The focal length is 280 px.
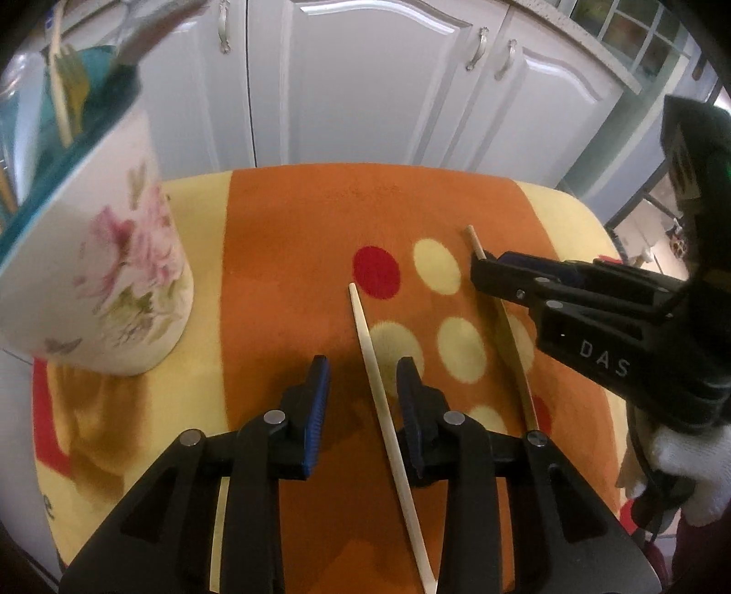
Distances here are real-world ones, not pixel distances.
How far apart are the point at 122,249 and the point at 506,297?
164 millimetres

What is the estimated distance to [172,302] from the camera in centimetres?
11.2

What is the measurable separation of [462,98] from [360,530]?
664 mm

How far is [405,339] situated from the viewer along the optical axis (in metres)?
0.148

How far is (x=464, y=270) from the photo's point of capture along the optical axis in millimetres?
176

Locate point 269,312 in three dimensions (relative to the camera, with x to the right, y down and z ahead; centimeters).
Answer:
(-4.8, 0.7, 14.3)

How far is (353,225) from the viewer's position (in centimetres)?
17.7

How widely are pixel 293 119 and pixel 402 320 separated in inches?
20.07

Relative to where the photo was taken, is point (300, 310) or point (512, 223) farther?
point (512, 223)

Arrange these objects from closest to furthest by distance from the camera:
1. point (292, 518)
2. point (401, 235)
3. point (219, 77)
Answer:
point (292, 518)
point (401, 235)
point (219, 77)

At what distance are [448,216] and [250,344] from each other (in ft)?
0.523

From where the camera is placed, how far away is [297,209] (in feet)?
0.579

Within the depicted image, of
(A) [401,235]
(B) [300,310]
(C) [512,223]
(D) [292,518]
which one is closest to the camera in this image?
(D) [292,518]

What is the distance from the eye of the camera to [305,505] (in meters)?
0.103

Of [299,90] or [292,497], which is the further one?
[299,90]

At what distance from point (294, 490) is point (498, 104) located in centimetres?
70.8

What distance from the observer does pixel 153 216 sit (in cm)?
8.2

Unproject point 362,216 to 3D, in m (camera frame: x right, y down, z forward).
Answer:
(0.001, -0.055, 0.182)

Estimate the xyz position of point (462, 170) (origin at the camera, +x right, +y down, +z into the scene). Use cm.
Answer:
(26.2, -33.6, 64.6)

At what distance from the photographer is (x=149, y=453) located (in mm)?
97

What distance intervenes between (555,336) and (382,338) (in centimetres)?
8.9

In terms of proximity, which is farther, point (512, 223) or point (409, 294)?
point (512, 223)

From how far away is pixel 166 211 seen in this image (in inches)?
3.78
